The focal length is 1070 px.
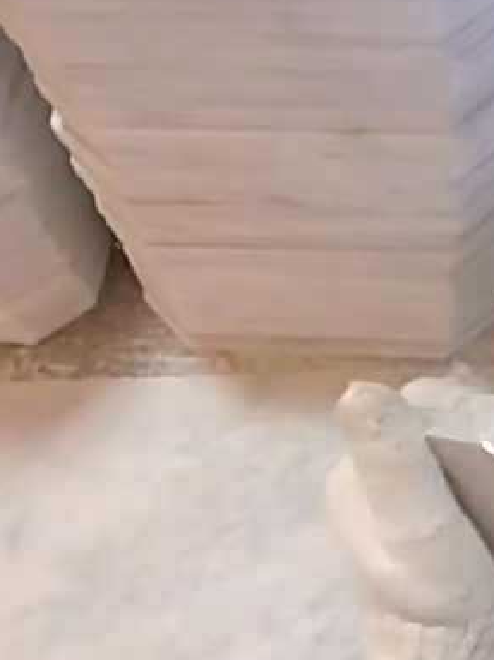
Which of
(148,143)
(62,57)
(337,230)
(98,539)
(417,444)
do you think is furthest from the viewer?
(98,539)

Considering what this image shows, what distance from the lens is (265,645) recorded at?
506mm

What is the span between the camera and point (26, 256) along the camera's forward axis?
558 millimetres

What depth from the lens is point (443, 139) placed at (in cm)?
40.7

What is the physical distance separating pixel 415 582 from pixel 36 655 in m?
0.23

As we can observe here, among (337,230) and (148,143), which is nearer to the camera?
(148,143)

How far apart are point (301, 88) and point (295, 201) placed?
0.267ft

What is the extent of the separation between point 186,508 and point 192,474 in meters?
0.02

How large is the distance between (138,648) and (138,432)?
11.0cm

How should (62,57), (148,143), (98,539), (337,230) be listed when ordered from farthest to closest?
(98,539) → (337,230) → (148,143) → (62,57)

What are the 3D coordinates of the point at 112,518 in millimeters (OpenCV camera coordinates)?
(-66, 94, 552)

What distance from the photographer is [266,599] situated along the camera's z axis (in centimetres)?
51.6

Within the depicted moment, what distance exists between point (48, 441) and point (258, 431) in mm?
111

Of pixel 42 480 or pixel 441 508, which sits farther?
pixel 42 480

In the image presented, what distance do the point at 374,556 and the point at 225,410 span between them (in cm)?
21.0

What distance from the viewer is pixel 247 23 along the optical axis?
1.176 feet

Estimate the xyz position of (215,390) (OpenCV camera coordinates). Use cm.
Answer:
(-1.6, 3.2, 57.7)

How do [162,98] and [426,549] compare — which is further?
[162,98]

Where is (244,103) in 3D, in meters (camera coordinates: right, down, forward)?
(-0.001, -0.085, 0.400)

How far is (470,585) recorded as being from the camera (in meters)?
0.36

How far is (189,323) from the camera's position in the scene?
23.00 inches

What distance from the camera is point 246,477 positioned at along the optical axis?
1.791ft

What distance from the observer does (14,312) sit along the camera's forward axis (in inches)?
23.09
